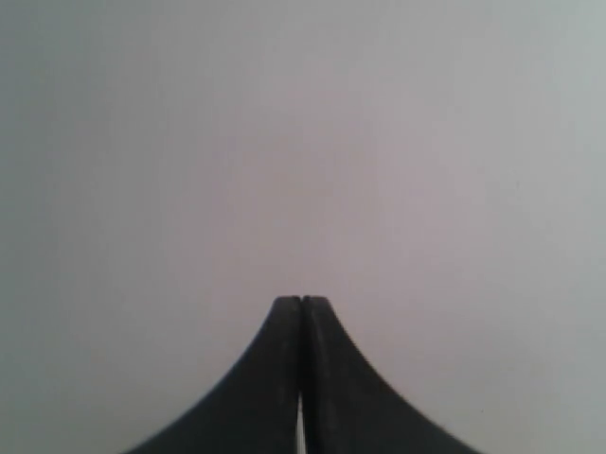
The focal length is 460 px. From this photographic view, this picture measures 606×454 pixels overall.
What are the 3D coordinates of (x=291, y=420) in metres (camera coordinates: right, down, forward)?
(-0.001, 0.031, 0.067)

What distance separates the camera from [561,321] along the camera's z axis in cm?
72.8

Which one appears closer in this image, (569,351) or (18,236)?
(18,236)

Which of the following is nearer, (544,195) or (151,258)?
(151,258)

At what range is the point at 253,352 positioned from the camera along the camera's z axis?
87mm

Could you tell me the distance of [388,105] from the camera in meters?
0.71

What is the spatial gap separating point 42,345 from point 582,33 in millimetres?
927

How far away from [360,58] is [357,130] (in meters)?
0.11

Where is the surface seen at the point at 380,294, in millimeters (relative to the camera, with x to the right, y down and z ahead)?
(118, 132, 695)

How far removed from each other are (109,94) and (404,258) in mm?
487

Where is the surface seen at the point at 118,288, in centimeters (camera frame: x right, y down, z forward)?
(-25.1, 11.3, 64.4)

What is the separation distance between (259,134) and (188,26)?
0.18 m

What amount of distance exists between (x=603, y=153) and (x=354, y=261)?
43.9 cm

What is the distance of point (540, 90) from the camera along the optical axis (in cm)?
74.2

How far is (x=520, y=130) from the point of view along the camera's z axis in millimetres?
735

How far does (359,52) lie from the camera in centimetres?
70.5

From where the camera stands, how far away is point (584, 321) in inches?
28.87

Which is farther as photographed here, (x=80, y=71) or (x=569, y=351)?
(x=569, y=351)

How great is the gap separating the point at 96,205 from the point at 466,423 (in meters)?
0.62

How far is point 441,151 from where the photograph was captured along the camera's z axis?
0.72m

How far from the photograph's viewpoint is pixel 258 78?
2.245ft
